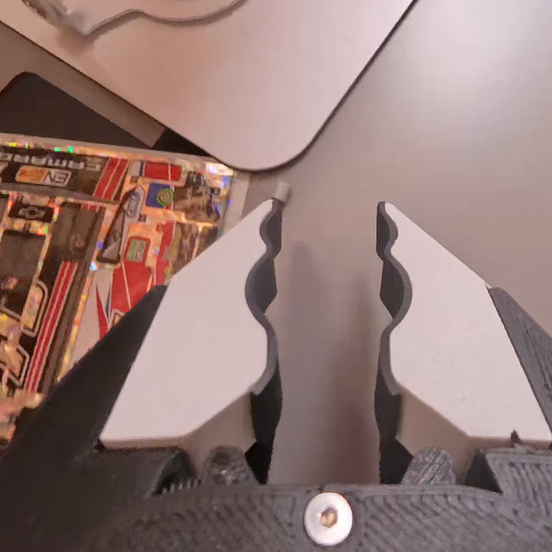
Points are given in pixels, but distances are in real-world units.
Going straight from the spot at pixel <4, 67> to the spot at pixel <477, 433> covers 27.4 cm.
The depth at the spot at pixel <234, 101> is 18.9 cm.
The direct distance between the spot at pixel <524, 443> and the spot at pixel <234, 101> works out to 17.9 cm.
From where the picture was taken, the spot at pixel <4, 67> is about 22.6 cm away.
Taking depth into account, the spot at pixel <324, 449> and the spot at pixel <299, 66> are 17.0 cm apart.
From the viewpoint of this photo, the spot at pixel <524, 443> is 6.0 cm away.
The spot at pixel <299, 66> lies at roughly 18.5 cm from the camera.
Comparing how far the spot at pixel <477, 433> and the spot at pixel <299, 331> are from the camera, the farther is the spot at pixel <299, 331>.
